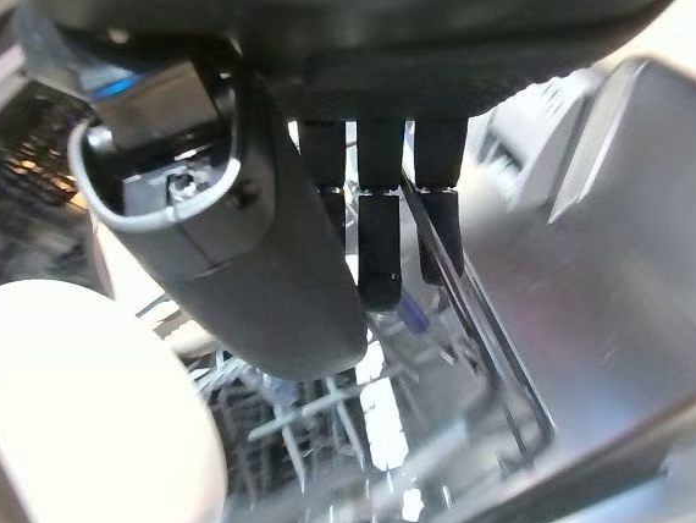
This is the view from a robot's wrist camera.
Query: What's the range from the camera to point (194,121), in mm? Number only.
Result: 50
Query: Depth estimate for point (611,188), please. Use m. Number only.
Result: 0.264
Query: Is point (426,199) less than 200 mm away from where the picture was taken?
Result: yes
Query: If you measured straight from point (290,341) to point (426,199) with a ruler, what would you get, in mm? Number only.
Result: 79
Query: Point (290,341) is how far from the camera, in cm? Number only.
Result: 7.6
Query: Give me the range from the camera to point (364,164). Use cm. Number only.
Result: 12.2
